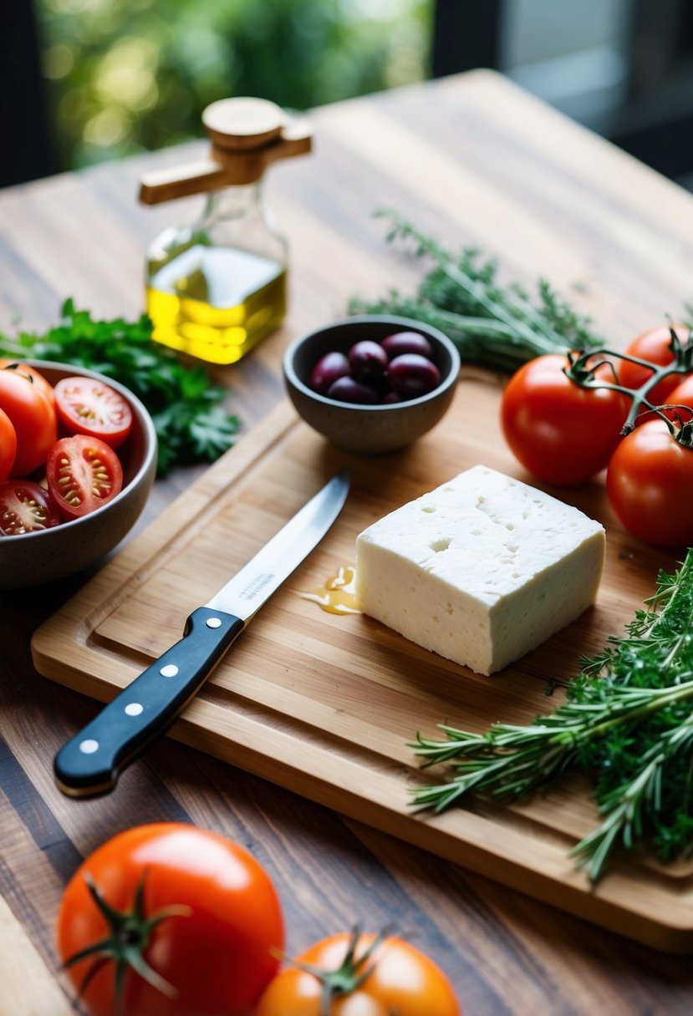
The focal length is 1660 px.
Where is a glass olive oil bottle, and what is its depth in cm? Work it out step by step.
Position in the image: (226, 239)
Opposite edges: (201, 358), (250, 99)
Size in pixels = sqrt((250 - 201)^2 + (358 - 99)^2) = 264 px
Physical size ≈ 15.2 cm
Distance = focal length * physical size / size in pixels = 1660 * 15.2 / 264 = 95.6 cm
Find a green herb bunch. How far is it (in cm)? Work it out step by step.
Position in the image: (481, 307)
Opposite edges: (377, 213), (598, 346)
Size in pixels = sqrt((598 - 377)^2 + (346 - 213)^2) = 258 px
Physical size ≈ 14.8 cm
Distance = focal length * physical size / size in pixels = 1660 * 14.8 / 258 = 95.2 cm
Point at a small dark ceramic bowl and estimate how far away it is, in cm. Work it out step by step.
Position in the image: (369, 418)
Opposite edges: (283, 375), (452, 395)
Size in pixels = sqrt((452 - 283)^2 + (395 - 375)^2) = 170 px
Physical size ≈ 8.8 cm
Distance = focal length * physical size / size in pixels = 1660 * 8.8 / 170 = 85.9 cm
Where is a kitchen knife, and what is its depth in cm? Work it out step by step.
Position in the image: (191, 655)
Opposite edges: (63, 793), (347, 473)
Size in pixels = sqrt((347 - 63)^2 + (793 - 473)^2) = 428 px
Physical size ≈ 18.8 cm
Distance = focal length * physical size / size in pixels = 1660 * 18.8 / 428 = 72.9 cm
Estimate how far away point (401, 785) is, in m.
0.710
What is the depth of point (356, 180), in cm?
114.0
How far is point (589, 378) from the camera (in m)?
0.842
